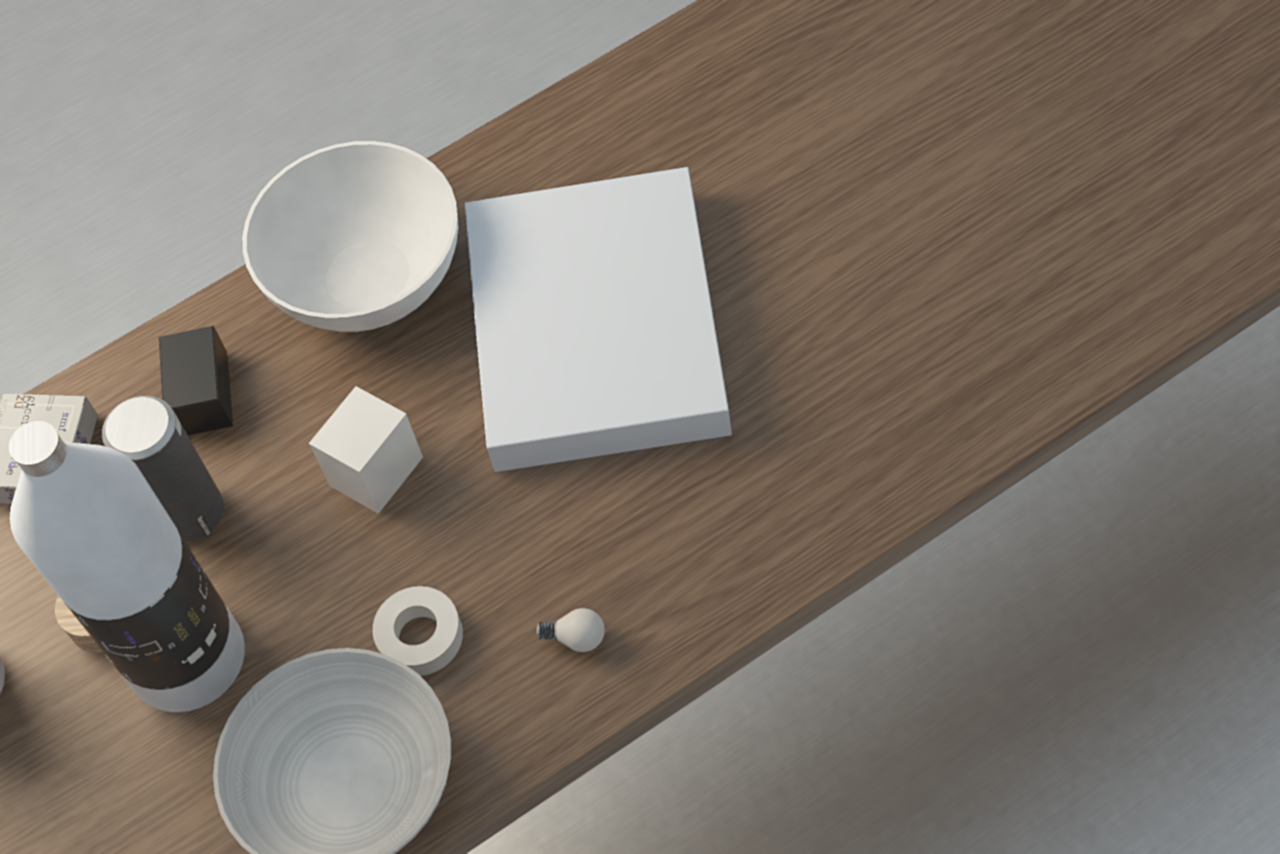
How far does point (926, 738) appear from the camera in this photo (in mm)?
2082

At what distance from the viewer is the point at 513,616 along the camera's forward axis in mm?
1478

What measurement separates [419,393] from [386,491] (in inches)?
3.77

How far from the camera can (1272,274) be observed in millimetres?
1560

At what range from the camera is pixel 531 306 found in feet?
5.157

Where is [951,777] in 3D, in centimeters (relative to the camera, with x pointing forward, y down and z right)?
(205.8, 35.6, 31.6)

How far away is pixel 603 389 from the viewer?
1.526 metres

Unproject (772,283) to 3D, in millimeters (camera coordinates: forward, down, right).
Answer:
(1605, -114, 105)

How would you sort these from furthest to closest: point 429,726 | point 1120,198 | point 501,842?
1. point 501,842
2. point 1120,198
3. point 429,726

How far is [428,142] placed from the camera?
8.401 feet

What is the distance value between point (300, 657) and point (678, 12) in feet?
2.224

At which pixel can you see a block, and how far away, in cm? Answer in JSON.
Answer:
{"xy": [196, 379], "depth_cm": 156.5}

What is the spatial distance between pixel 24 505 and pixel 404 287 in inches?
17.91

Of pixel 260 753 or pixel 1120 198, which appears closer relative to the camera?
pixel 260 753

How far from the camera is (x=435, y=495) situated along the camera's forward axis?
153.7 cm

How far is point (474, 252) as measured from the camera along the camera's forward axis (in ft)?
5.265

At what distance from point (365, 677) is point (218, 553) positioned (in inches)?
6.92

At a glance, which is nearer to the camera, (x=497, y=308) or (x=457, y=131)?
(x=497, y=308)
